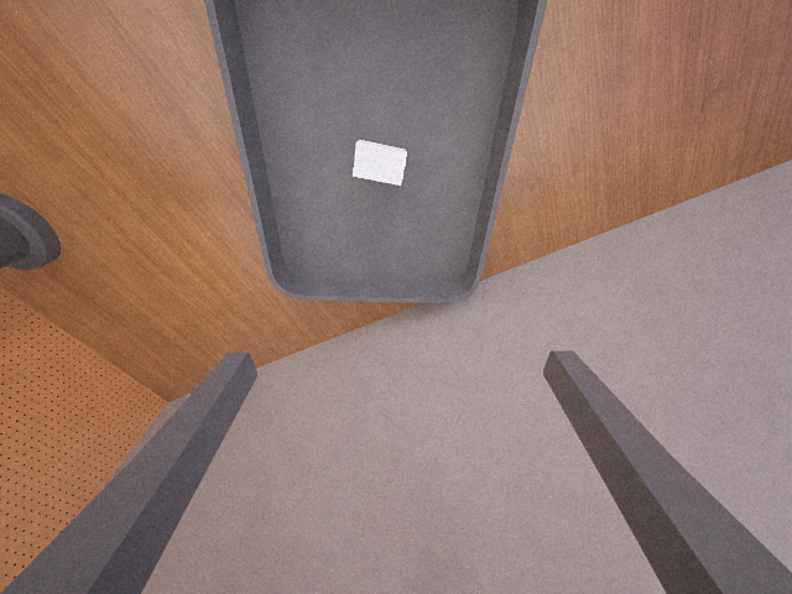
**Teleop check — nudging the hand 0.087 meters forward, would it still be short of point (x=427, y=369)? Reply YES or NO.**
YES

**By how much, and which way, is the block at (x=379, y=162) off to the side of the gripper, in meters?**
0.018 meters to the left, more or less.

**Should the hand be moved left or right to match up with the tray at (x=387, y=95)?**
Left, as far as I can tell.

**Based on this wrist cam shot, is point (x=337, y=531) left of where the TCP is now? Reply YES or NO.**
YES

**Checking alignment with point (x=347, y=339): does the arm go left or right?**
Left, no doubt.

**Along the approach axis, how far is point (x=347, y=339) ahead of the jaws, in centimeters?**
25.4 centimeters from the fingertips.

